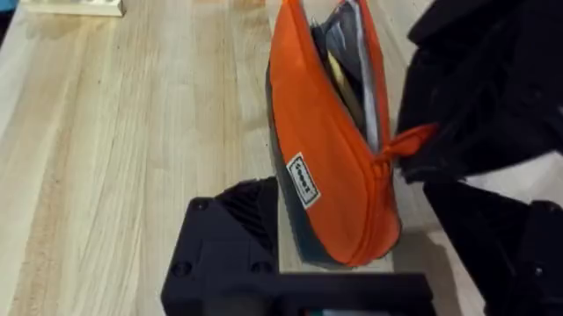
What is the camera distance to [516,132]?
0.351ft

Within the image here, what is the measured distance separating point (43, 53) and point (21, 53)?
1.02 inches

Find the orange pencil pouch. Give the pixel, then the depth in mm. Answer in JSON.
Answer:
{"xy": [339, 148], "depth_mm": 191}

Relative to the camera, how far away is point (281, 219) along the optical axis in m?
0.26

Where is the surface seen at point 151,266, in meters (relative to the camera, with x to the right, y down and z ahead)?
(-0.098, 0.081, 0.246)

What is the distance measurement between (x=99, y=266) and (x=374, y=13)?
389 mm

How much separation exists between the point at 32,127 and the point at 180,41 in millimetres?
176

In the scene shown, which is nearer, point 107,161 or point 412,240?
point 412,240

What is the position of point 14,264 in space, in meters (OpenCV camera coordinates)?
(-0.205, 0.081, 0.249)

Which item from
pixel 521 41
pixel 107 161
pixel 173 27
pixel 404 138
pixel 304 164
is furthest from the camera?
pixel 173 27

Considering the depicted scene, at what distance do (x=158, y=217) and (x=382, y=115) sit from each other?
0.631 feet

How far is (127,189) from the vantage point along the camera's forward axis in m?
0.28

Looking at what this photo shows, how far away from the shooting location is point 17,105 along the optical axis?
1.080 ft

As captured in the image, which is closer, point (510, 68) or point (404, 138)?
point (510, 68)

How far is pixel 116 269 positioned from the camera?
0.806 feet

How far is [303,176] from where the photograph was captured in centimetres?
23.0

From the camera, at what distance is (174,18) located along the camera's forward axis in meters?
0.39

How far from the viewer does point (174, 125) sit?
31.2cm
